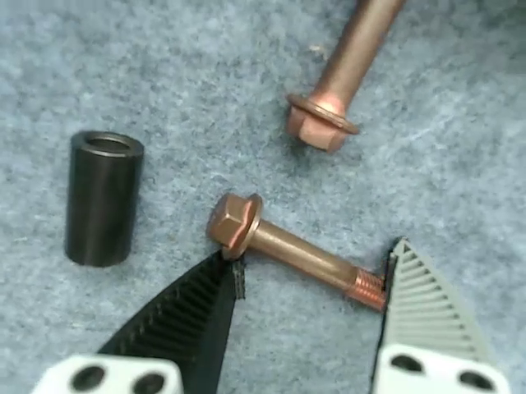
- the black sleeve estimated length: 3.7 cm
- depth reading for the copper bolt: 11.1 cm
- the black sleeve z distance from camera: 9.4 cm
